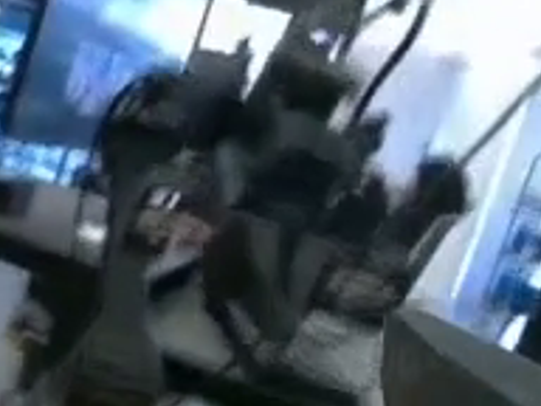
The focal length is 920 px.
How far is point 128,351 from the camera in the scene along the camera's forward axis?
0.84 m

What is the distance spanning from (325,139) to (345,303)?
106 millimetres

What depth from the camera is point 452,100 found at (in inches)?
195.39

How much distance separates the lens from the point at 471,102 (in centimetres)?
497.0

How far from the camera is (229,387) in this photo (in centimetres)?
122.0

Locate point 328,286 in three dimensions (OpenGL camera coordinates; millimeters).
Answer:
(32, -51, -588)

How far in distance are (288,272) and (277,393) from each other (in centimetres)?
69.3

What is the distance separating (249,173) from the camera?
0.60 m

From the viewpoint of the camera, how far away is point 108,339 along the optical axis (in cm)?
83.9

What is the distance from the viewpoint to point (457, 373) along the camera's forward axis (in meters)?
0.09

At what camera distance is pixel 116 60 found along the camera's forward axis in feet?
4.72

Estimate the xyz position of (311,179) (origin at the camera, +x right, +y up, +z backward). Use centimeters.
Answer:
(2.2, 1.5, -59.0)

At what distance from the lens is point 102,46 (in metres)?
1.37

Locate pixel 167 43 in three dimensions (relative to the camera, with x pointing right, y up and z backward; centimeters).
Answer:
(-19.0, 28.9, -165.0)
